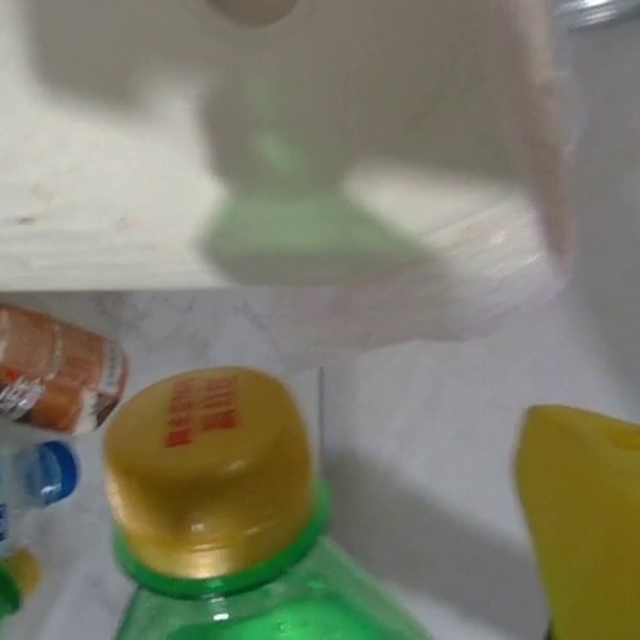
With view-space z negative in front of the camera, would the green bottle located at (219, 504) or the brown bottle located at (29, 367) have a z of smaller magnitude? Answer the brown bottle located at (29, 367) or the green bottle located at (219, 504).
the green bottle
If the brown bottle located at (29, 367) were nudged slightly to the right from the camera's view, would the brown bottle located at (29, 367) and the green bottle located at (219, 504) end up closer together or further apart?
closer together
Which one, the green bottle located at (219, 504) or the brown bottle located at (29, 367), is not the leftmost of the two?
the green bottle
